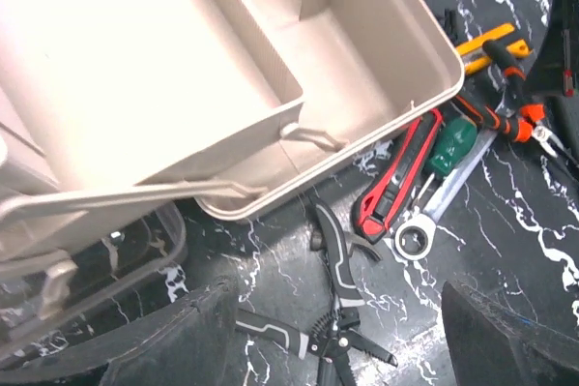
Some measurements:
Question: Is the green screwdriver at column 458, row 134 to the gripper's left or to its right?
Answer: Right.

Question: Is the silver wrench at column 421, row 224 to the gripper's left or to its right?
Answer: Right.

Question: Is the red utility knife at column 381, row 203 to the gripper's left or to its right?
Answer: Right.

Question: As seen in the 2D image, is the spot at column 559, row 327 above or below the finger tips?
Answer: Below.

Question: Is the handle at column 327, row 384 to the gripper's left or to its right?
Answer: Left.

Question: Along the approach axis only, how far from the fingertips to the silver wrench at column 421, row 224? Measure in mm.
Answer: 179 millimetres.

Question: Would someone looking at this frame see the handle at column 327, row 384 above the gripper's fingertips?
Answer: No.

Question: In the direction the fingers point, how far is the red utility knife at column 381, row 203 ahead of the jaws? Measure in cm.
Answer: 17.9 centimetres.

